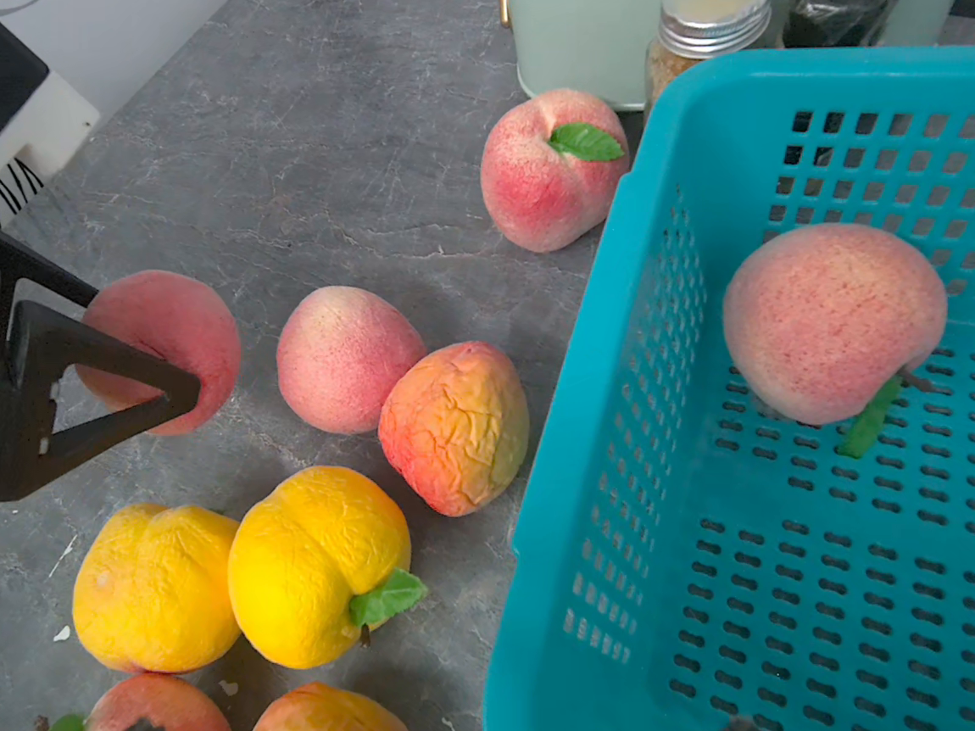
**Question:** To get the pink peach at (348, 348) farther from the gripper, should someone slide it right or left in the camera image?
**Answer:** left

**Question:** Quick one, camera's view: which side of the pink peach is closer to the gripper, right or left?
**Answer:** right

